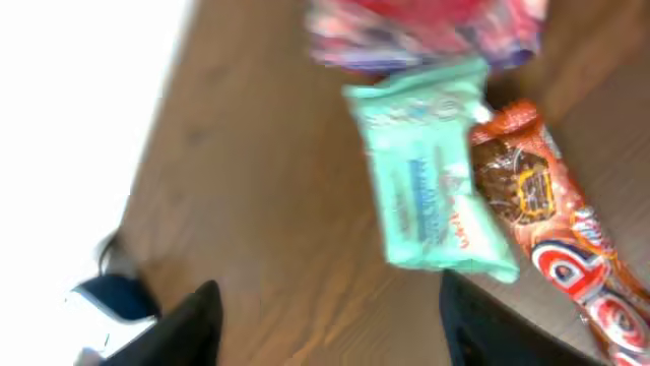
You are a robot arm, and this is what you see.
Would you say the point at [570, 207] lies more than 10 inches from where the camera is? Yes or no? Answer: no
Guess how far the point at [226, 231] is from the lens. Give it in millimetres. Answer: around 334 millimetres
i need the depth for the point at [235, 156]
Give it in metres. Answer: around 0.307 metres
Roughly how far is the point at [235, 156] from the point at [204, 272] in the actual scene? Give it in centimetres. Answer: around 15.0 centimetres
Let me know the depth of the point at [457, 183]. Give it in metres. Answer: around 0.159 metres
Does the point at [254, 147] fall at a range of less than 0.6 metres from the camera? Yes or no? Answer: yes
